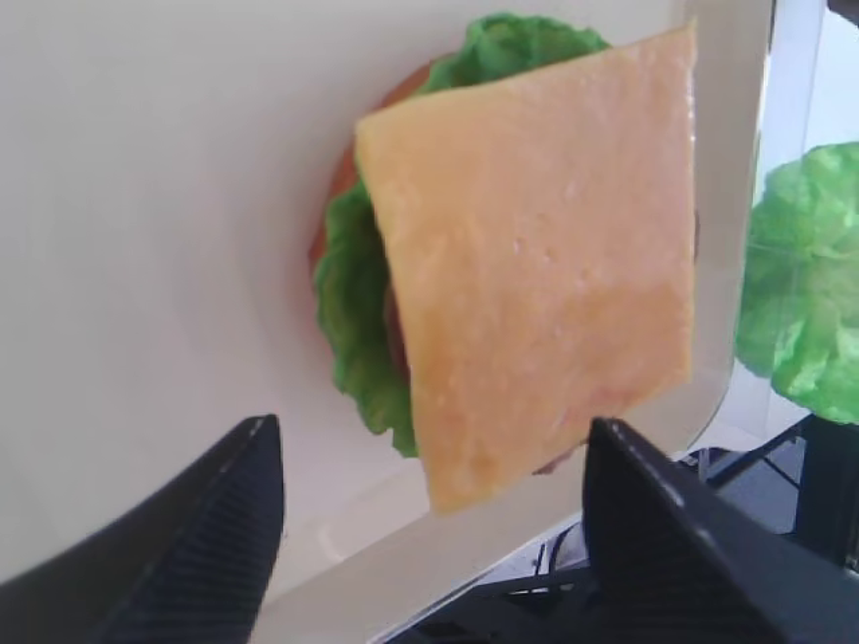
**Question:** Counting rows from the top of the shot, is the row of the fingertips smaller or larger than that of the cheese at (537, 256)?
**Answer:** larger

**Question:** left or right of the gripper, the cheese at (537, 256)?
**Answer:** right

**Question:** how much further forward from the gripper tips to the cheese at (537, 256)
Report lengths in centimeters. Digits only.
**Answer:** 2.9

